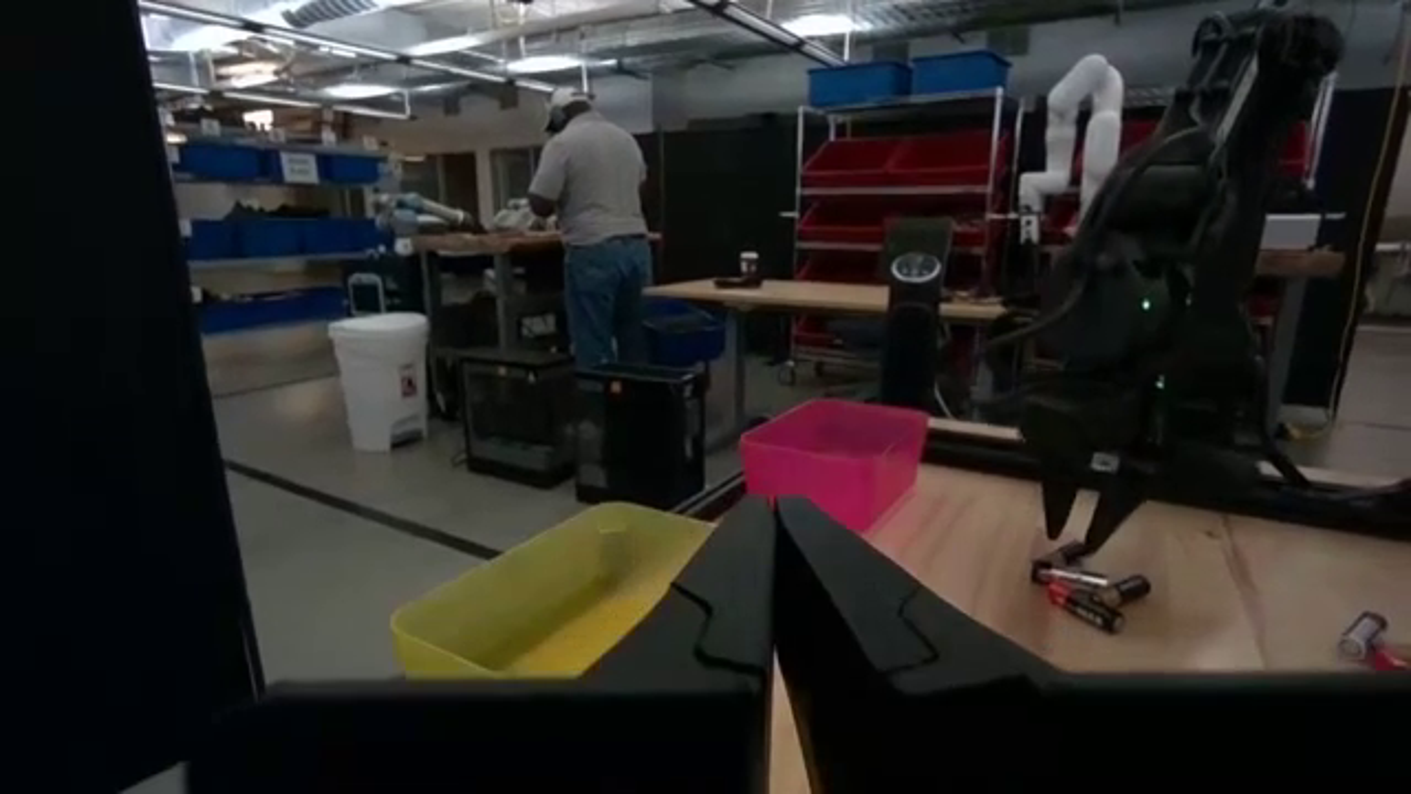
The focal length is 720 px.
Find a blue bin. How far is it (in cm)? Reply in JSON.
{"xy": [874, 80], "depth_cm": 374.1}
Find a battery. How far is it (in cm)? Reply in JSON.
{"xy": [1129, 592], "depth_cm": 48.1}
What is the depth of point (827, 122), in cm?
422.0
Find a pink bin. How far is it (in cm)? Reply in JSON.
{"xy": [841, 470], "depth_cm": 58.3}
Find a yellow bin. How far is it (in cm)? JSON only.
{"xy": [536, 614], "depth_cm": 43.0}
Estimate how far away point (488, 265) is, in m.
3.810
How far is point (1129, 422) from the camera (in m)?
0.456
